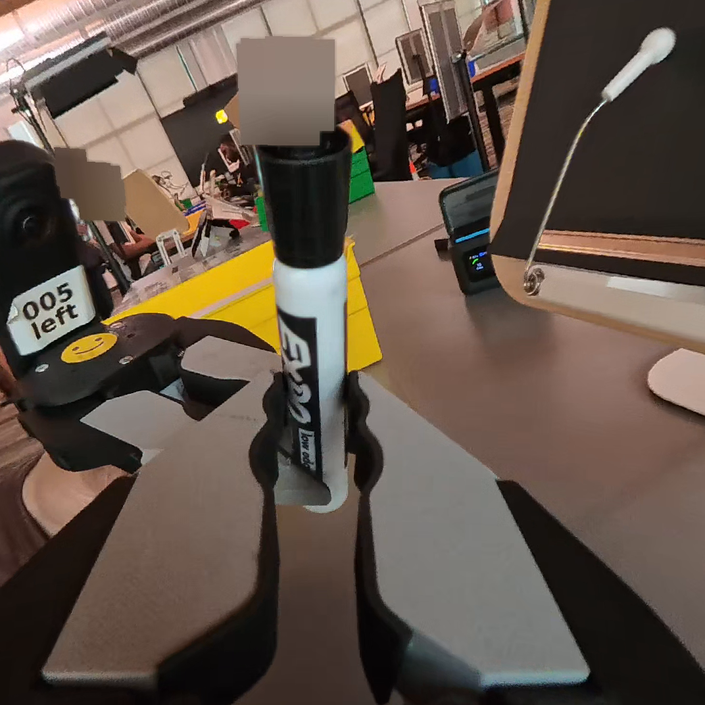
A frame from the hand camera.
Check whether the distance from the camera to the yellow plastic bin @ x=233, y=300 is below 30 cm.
nope
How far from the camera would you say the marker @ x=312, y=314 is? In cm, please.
The camera is 11.5 cm from the marker @ x=312, y=314.
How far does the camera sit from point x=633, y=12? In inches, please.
Approximately 9.3 in.
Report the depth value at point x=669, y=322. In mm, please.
Somewhere near 182 mm.
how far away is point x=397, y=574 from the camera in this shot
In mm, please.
About 73 mm.
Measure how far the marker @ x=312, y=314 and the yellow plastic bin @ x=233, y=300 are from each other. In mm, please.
Estimated: 307 mm.
